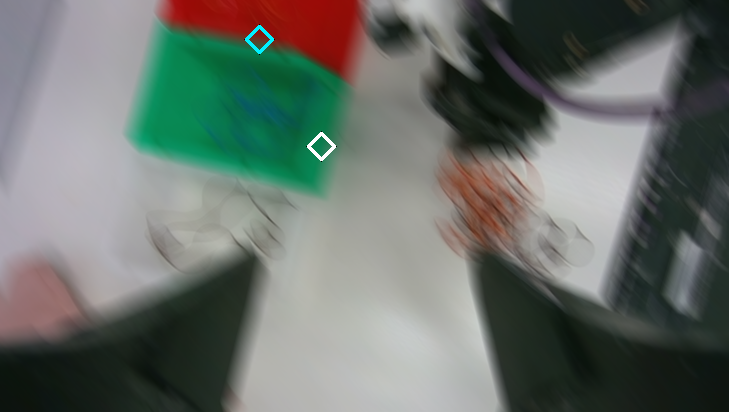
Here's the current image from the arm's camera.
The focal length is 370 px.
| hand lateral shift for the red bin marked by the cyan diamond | Left: 10 centimeters. |
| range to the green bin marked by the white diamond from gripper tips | 25 centimeters. |
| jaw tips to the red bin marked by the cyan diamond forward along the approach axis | 26 centimeters. |
